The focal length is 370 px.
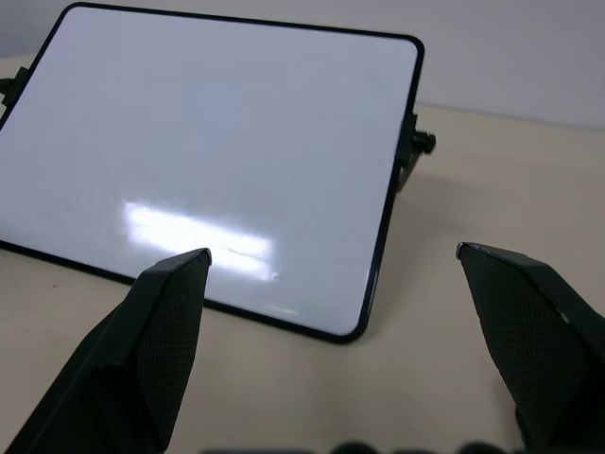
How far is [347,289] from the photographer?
0.205 m

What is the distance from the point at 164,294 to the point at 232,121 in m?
0.192

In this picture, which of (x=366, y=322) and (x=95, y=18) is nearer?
(x=366, y=322)

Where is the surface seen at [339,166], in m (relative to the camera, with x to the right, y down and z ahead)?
(0.026, -0.036, 0.227)

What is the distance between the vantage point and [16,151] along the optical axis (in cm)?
25.9

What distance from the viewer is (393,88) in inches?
9.36

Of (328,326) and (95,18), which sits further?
(95,18)

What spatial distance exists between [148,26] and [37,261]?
0.189 meters

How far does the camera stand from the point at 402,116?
0.230 m

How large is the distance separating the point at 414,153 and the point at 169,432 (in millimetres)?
206

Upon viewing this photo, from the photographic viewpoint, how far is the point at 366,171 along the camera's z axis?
0.735 feet

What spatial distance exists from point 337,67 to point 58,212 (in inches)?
8.11

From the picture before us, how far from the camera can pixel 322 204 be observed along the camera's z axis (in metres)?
0.221

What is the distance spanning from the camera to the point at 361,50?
24.9cm

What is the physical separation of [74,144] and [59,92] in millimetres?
50

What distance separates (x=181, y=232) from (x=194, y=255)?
0.445 feet

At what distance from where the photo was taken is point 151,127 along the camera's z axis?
9.84 inches

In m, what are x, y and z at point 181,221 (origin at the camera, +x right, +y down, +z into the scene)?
(-0.070, -0.003, 0.228)

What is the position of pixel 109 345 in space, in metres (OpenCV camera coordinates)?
(-0.030, 0.019, 0.060)

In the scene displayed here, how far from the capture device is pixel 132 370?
0.060 m
